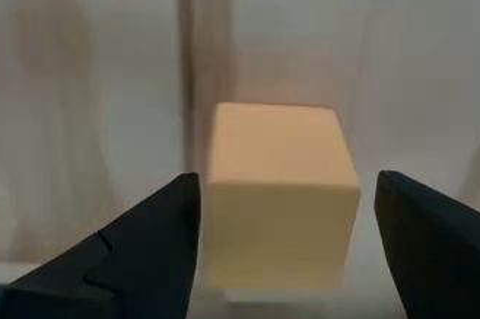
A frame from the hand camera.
To be aimed dead at the pale wood block, I should move in my camera view up.
The camera is separated from the pale wood block by nine centimetres.
